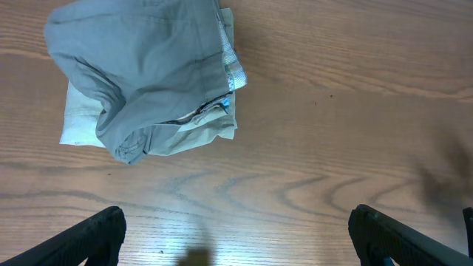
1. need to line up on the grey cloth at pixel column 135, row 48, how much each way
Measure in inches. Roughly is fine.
left 7; up 1
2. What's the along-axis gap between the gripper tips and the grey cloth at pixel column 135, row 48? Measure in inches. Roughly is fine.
13
